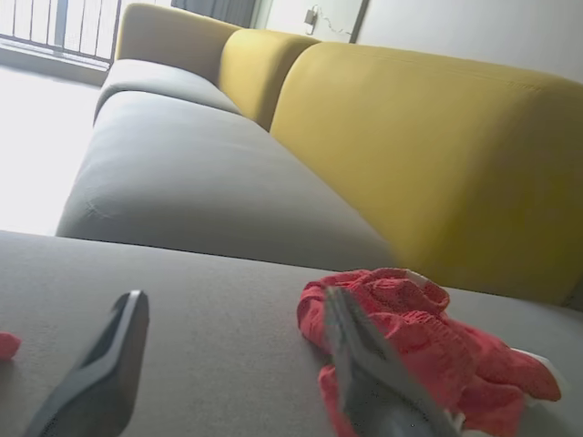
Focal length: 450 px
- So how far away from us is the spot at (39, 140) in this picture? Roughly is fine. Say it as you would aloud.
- One hundred ninety-one centimetres
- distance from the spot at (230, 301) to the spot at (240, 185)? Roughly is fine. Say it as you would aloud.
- Forty-four centimetres
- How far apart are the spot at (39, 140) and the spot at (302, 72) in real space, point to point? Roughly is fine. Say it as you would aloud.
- One hundred twenty-two centimetres
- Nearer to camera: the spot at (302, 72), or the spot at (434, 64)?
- The spot at (434, 64)
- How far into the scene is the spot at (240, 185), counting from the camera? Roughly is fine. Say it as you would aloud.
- Eighty-two centimetres
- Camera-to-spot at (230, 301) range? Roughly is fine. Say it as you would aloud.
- Forty centimetres
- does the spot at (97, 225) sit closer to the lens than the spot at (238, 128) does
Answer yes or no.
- Yes
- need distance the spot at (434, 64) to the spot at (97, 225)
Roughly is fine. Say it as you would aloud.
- Seventy-five centimetres
